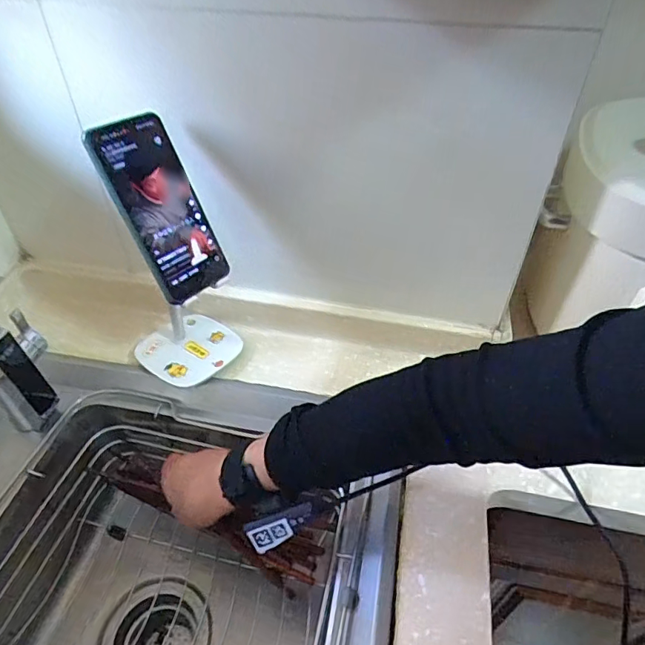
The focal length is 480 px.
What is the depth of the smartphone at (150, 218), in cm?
45.1
